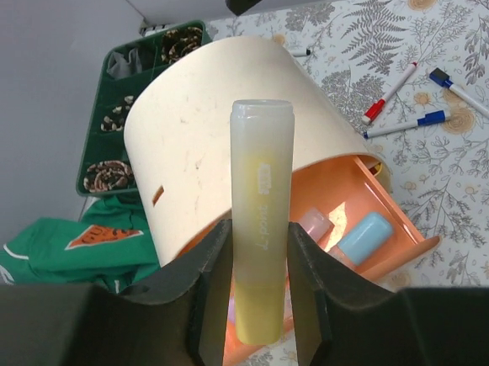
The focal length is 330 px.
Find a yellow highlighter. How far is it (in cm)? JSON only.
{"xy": [261, 122], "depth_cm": 12.2}
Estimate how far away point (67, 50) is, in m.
0.632
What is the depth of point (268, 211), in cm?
13.7
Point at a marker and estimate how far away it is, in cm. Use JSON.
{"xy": [438, 75], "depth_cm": 44.4}
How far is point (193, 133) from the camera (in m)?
0.265
